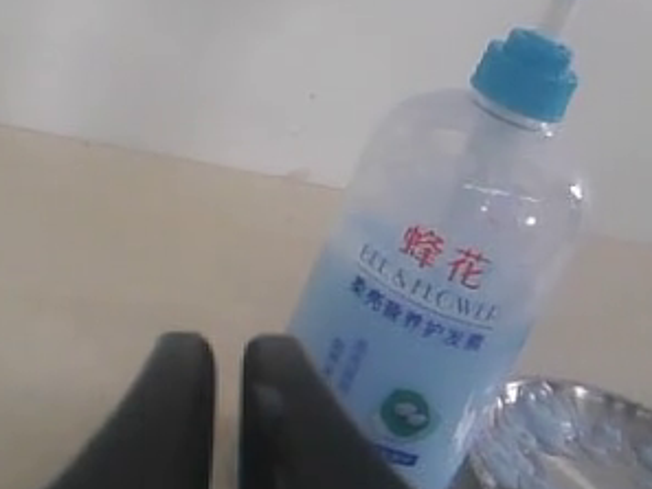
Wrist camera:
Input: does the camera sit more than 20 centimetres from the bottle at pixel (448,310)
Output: Yes
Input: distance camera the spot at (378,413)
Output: About 40.0 centimetres
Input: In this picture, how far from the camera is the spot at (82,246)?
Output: About 56.7 centimetres
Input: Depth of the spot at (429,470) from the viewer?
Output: About 41.7 centimetres
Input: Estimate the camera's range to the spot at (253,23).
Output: About 66.4 centimetres
